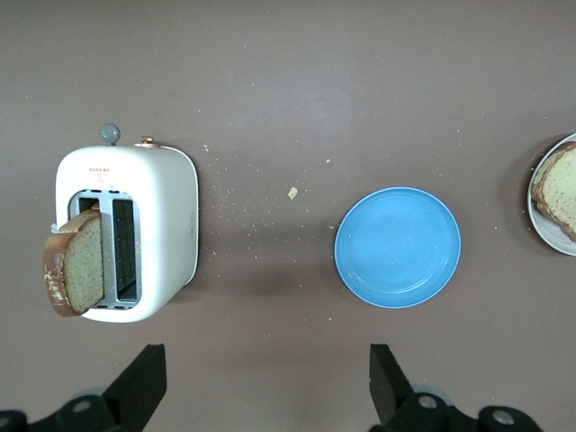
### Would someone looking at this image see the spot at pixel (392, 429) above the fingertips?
no

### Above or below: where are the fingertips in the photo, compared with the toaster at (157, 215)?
below

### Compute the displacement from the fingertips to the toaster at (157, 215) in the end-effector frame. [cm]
left by 15.2, then up by 4.5, then forward by 26.3

